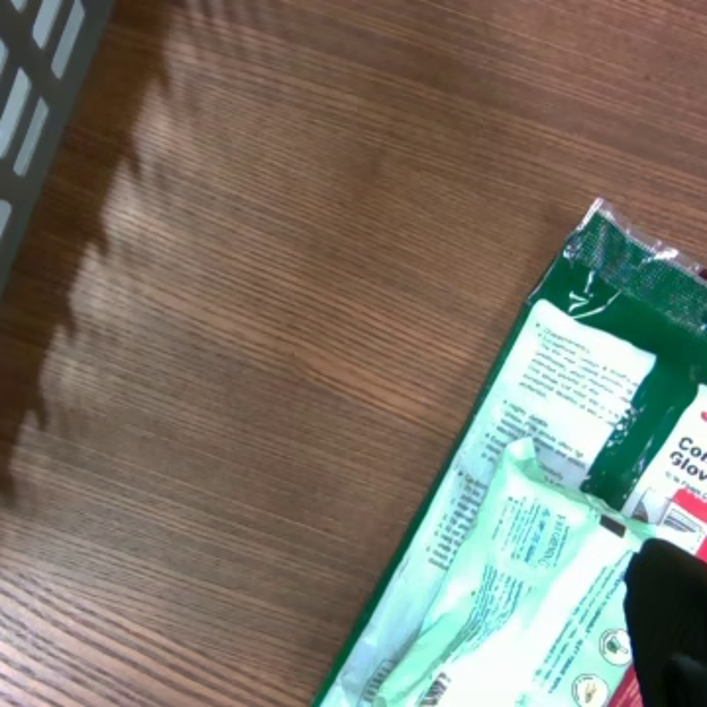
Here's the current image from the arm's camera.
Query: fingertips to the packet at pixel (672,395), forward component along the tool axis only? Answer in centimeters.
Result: 14.9 centimeters
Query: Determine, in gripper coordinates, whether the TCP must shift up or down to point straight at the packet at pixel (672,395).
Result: Down
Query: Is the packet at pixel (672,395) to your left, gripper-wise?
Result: Nope
